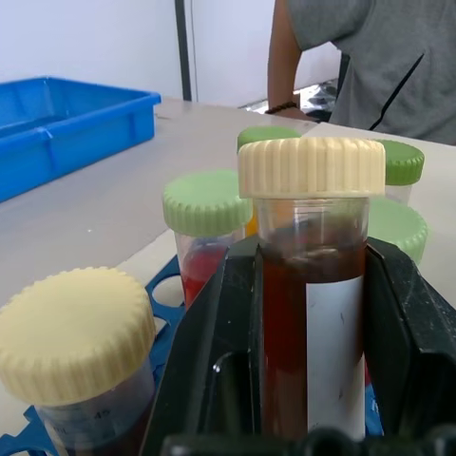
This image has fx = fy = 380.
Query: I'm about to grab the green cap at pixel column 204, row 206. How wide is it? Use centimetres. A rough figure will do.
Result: 3
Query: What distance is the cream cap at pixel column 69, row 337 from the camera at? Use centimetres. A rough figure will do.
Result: 9
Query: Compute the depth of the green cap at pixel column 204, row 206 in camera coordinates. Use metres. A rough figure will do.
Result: 0.13
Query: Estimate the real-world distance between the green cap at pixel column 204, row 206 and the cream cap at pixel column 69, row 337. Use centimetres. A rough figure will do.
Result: 6
